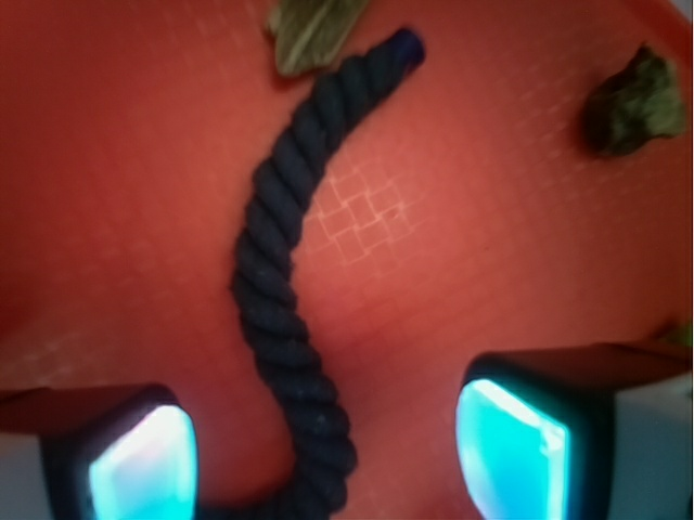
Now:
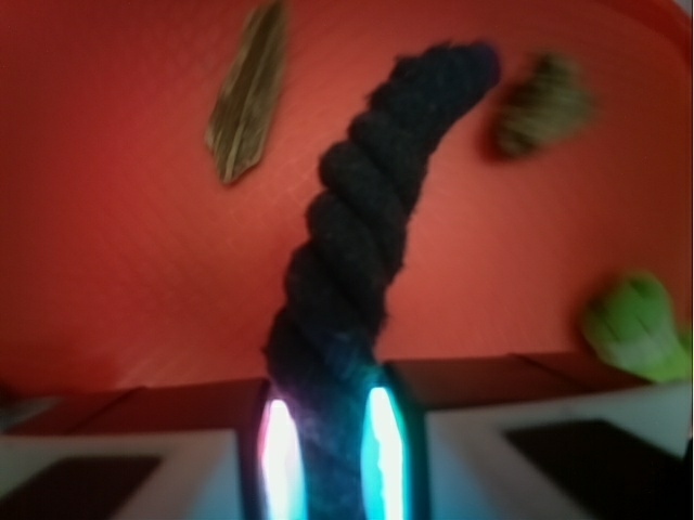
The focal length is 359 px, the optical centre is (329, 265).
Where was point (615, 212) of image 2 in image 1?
[685, 250]
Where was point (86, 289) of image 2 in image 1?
[37, 173]
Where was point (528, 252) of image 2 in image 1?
[603, 270]
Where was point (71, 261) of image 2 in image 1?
[30, 129]
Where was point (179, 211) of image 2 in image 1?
[203, 101]
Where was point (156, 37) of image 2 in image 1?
out of view
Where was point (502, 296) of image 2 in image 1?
[568, 315]
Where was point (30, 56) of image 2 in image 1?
out of view
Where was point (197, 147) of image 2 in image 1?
[253, 29]
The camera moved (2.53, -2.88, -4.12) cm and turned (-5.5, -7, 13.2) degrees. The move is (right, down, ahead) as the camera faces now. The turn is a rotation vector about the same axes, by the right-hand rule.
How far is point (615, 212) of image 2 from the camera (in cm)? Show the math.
In image 1: (685, 250)
Lens distortion: too large to triangulate
Estimated depth: about 15.1 cm
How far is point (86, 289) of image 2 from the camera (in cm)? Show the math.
In image 1: (37, 173)
Lens distortion: too large to triangulate
Estimated depth: about 14.9 cm
